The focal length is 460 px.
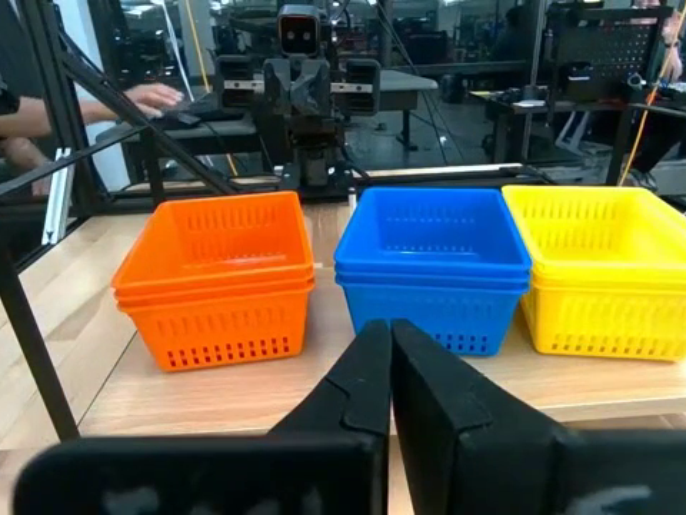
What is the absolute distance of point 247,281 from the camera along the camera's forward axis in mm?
262

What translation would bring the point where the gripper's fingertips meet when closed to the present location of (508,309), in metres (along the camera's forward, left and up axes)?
(0.161, -0.085, -0.011)

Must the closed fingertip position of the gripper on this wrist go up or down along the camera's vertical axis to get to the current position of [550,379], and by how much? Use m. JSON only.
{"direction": "down", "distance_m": 0.055}

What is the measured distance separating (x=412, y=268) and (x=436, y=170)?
25.62 inches

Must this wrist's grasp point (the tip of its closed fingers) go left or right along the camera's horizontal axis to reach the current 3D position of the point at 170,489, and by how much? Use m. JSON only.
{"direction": "left", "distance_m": 0.025}

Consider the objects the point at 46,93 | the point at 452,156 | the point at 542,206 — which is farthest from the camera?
the point at 452,156

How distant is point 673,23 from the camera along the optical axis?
7.300 feet

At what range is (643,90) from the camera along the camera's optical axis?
2.266 meters

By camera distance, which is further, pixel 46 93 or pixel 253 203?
pixel 46 93

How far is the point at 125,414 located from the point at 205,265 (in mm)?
163

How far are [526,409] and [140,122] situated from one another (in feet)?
2.402

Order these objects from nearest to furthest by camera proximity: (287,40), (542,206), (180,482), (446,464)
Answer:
(180,482), (446,464), (542,206), (287,40)

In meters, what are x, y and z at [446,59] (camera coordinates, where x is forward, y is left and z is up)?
(3.483, -0.779, 1.489)

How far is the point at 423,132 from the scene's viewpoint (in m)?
3.599

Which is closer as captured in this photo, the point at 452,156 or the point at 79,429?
the point at 79,429

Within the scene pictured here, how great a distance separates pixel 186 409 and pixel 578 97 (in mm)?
2563

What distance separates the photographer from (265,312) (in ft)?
0.910

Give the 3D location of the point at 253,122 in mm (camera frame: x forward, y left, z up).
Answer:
(1133, 217, 328)

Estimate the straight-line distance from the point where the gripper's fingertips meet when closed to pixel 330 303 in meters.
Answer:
0.261

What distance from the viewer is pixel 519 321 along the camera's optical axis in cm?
33.0

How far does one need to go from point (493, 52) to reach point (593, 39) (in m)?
1.344

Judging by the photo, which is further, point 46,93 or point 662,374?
point 46,93

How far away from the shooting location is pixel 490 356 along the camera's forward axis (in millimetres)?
300

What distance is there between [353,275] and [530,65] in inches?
145.23

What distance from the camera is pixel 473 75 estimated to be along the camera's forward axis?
3453mm

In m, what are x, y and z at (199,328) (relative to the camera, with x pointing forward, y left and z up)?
(0.277, 0.085, -0.042)

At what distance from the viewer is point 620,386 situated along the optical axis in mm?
272
